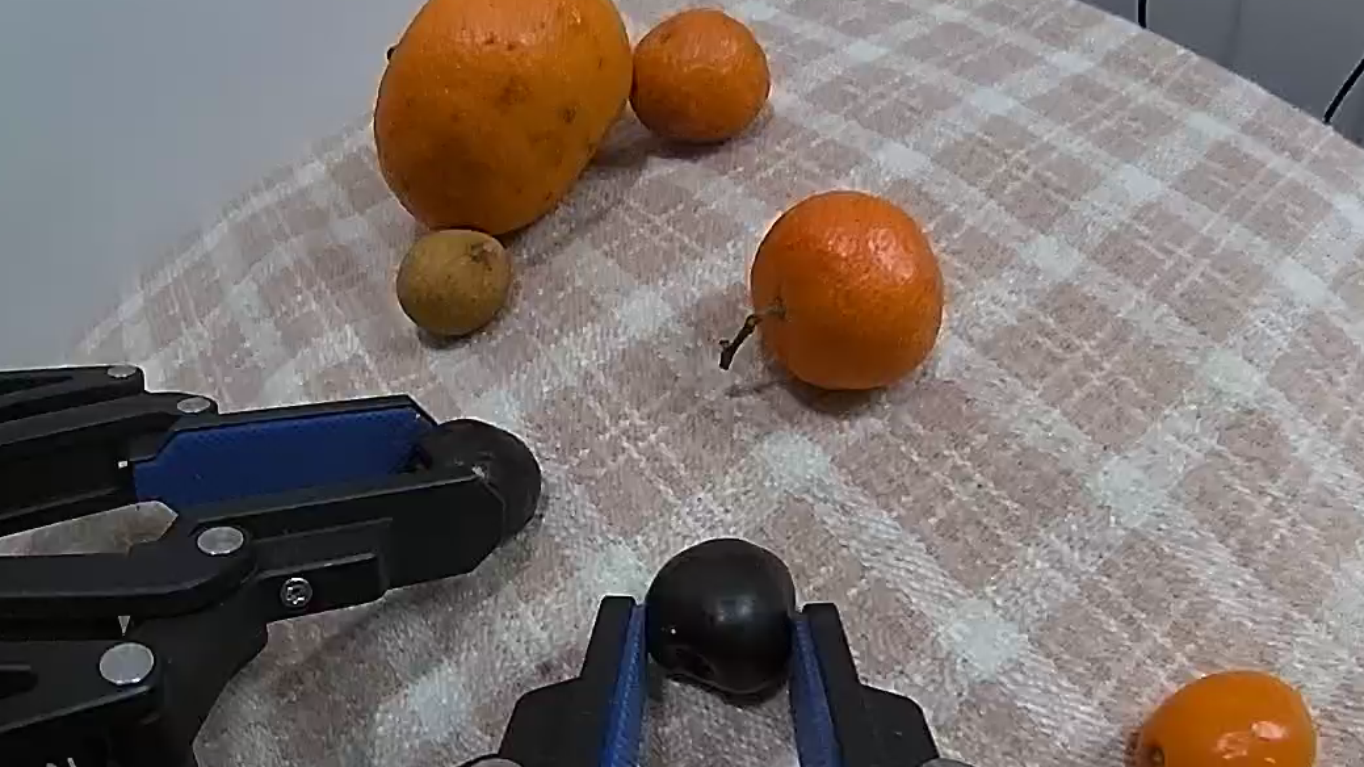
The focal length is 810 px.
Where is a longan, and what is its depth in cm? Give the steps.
Position in the image: (453, 280)
Edges: (455, 230), (455, 339)
Size in pixels = 339 - 230 = 109 px
Actual size ≈ 2.5 cm
Depth = focal length * actual size / size in pixels = 810 * 2.5 / 109 = 18.6 cm
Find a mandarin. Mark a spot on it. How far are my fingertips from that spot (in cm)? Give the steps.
Where the fingertips would meet: at (715, 644), depth ≈ 12.9 cm
Mandarin: at (847, 286), depth ≈ 13.6 cm
Forward = object depth - fingertip depth = 13.6 - 12.9 = 0.7 cm
Right of the fingertips ≈ 2.3 cm
Down from the fingertips ≈ -5.9 cm
Distance = sqrt(forward^2 + right^2 + down^2) = sqrt(0.7^2 + 2.3^2 + (-5.9)^2) = 6.4 cm
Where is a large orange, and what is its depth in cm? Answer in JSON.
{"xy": [503, 91], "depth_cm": 16.1}
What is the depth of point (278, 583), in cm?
10.0
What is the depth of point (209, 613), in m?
0.09
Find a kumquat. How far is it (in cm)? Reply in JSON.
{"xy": [1224, 745], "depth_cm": 8.8}
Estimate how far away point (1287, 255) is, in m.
0.15
